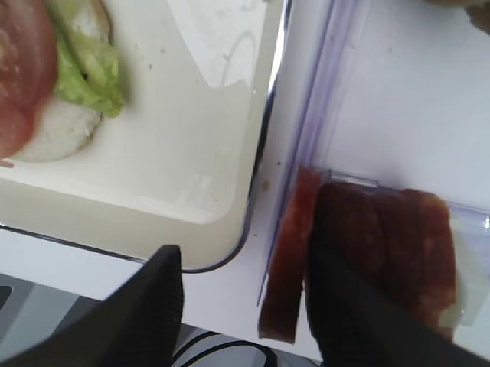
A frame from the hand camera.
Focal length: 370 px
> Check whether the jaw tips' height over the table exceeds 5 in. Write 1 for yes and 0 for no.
0.
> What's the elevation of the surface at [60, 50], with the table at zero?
Around 1.0 in.
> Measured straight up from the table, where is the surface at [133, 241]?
Around 0.7 in.
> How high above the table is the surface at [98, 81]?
Around 0.8 in.
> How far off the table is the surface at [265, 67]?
Around 0.0 in.
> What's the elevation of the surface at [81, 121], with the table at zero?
Around 0.6 in.
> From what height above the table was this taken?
Around 6.0 in.
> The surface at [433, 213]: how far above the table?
Around 1.6 in.
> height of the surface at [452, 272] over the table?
Around 2.2 in.
